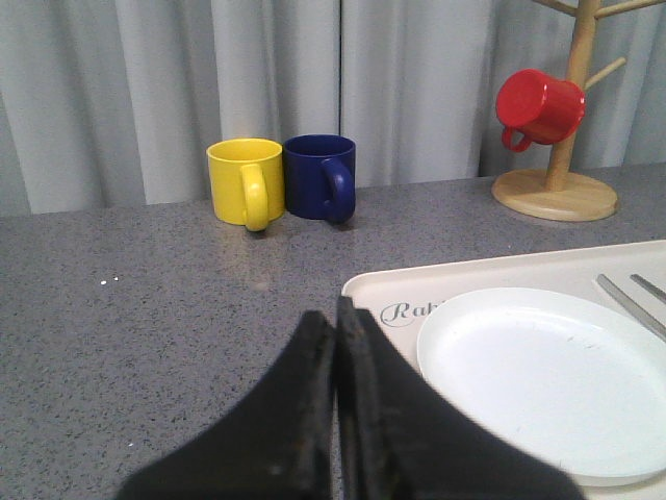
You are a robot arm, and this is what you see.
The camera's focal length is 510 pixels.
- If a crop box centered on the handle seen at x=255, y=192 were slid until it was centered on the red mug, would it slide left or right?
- Right.
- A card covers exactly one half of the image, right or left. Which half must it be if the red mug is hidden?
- Right.
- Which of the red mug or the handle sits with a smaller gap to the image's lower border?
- The handle.
